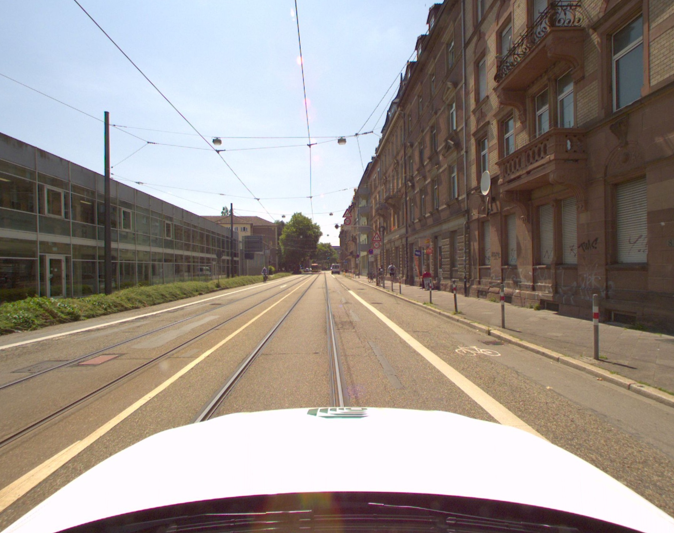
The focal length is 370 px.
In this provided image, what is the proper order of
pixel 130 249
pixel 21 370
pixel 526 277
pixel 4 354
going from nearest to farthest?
pixel 21 370 < pixel 4 354 < pixel 526 277 < pixel 130 249

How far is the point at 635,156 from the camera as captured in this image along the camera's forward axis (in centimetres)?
828

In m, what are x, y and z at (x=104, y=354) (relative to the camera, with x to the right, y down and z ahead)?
(-4.12, 1.54, 6.47)

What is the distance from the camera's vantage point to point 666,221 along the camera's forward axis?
24.7ft

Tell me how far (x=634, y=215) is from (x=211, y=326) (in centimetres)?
1049

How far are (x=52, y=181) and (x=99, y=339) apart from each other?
1537 cm

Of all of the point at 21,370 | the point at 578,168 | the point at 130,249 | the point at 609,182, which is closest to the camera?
the point at 21,370

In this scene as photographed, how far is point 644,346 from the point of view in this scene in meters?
6.47

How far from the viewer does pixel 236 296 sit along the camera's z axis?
20.0 m

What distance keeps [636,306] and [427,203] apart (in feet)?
55.7

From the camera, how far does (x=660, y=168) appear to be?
25.0 ft

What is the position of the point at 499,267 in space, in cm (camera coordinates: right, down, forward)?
(639, 6, 1463)

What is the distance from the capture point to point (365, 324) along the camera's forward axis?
389 inches

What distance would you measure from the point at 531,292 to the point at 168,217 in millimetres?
29014

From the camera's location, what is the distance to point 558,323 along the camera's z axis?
9.01 meters

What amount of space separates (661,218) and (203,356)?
9333 mm

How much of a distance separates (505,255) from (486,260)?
172 centimetres

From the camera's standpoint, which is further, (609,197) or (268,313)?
(268,313)

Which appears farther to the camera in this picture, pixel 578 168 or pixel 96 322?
pixel 96 322

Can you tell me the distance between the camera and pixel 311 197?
69.6ft

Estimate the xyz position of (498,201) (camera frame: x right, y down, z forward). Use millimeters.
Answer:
(6340, -2527, 14630)

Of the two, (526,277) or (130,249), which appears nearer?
(526,277)

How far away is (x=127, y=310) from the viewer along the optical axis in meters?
14.2
